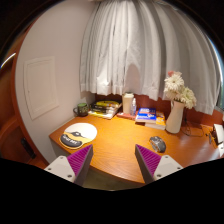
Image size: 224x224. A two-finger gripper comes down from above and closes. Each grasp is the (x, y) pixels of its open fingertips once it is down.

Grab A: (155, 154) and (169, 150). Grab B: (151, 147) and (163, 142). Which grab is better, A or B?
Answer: B

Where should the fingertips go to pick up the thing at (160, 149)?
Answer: [[154, 151], [167, 147]]

